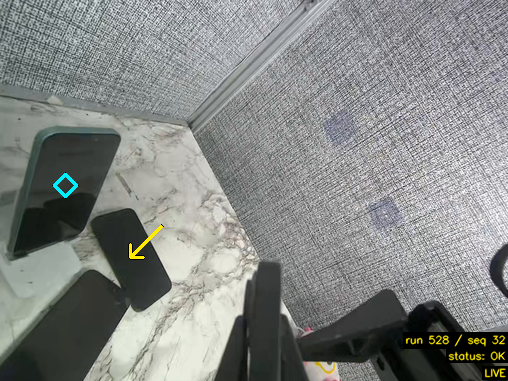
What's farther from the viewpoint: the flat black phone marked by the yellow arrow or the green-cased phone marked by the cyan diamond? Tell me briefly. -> The flat black phone, by depth.
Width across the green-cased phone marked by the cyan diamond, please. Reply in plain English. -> The green-cased phone marked by the cyan diamond: about 7.7 centimetres.
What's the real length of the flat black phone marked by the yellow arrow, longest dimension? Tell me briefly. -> 14.7 centimetres.
